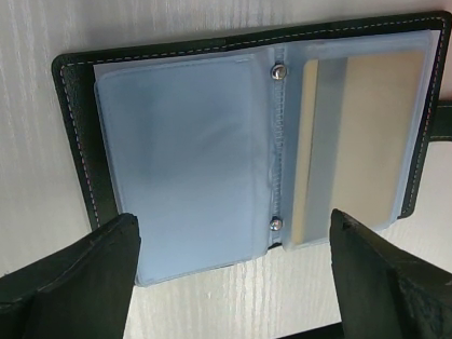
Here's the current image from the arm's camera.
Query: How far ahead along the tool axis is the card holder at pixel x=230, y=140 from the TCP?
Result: About 31 mm.
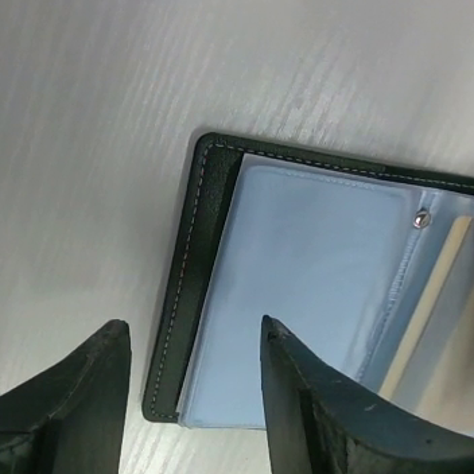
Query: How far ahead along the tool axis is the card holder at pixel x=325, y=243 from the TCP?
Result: About 32 mm.
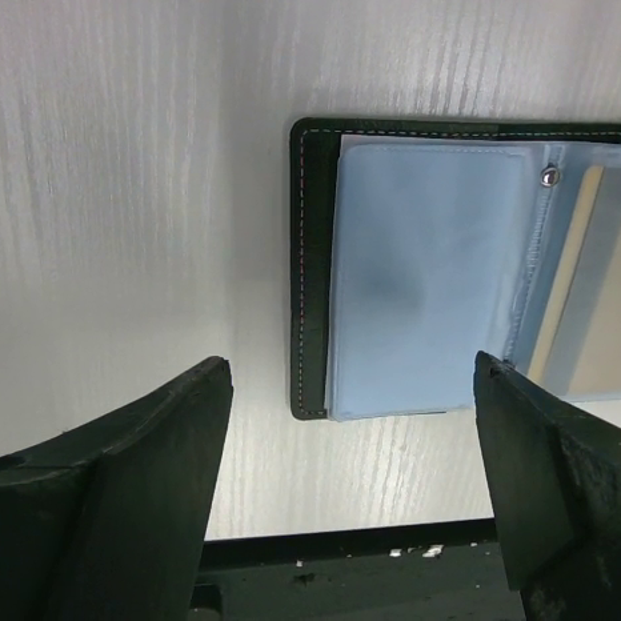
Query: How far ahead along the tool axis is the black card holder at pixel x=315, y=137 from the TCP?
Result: About 42 mm.
